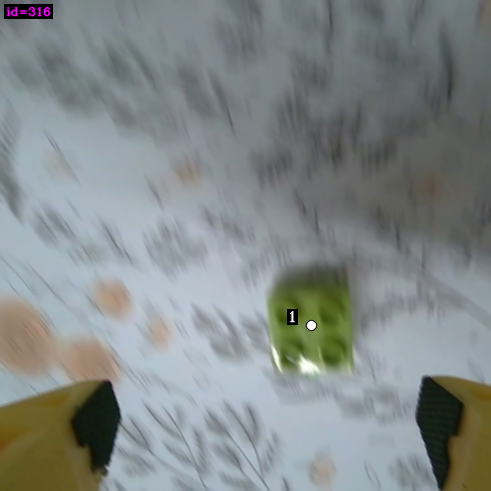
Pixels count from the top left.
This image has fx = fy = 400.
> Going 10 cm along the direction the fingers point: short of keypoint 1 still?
no
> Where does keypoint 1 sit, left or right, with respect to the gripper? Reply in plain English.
Horizontally, keypoint 1 is offset from the gripper to the right.
